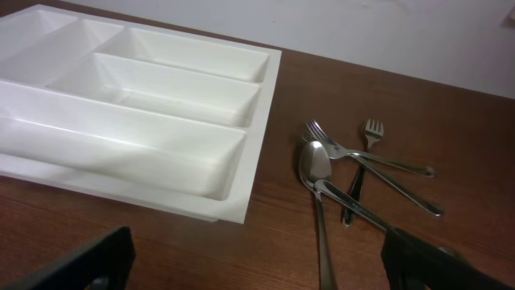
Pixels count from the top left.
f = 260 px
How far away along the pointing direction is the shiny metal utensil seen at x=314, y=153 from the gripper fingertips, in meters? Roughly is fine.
Approximately 0.20 m
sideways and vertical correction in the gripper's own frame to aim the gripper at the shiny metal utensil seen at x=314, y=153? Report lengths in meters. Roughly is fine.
0.07 m to the right / 0.06 m down
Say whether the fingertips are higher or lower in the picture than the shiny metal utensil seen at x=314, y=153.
Lower
